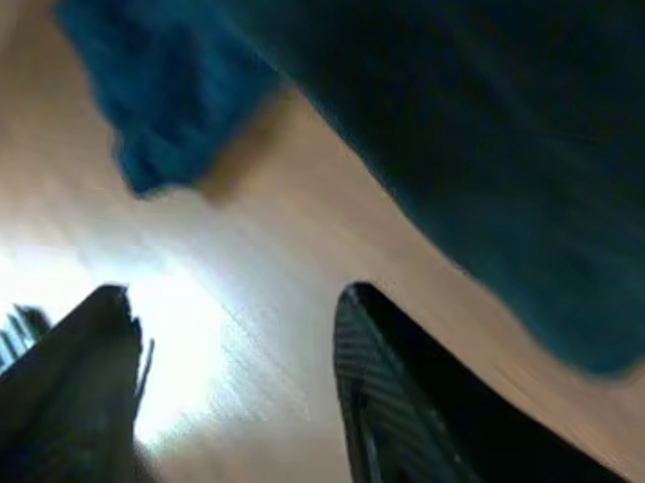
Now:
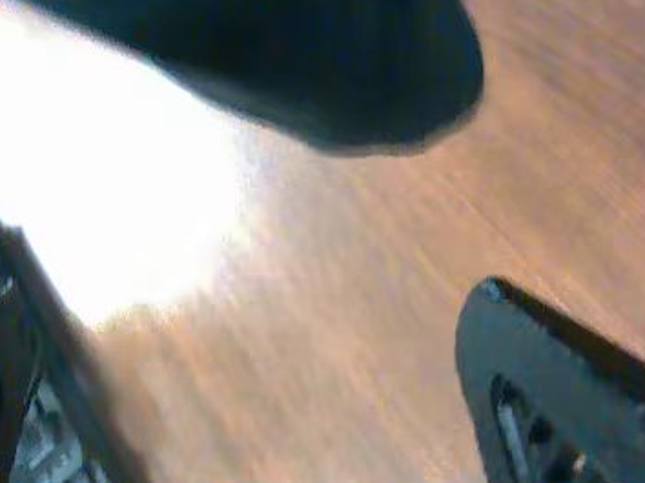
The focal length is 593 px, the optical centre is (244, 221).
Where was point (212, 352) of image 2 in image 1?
[253, 465]
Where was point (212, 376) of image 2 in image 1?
out of view
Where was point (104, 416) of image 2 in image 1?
out of view
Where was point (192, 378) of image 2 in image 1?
out of view
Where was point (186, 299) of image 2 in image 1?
[229, 422]
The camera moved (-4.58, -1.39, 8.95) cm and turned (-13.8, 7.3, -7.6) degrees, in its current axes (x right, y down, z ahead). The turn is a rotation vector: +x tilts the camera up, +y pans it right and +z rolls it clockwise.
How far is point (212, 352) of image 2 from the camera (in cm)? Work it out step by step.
Match in image 1: (253, 465)
Lens distortion: small
With the camera's turn undone = (253, 465) rotated by (13.8, -7.3, 7.6) degrees = (157, 306)
Disparity in x = 157 - 212 = -55 px
Pixels from centre = 157 - 244 = -87 px
Depth = (focal length × move right - pixels from centre × move ahead) / disparity = (593 × (-4.58) - (-87) × 8.95) / (-55) = (-2715.94 - (-778.65)) / (-55) = -1937.29 / (-55) = 35.2 cm
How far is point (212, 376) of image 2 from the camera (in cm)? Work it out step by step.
Match in image 1: out of view, so can't triangulate
Depth ≈ 35.3 cm
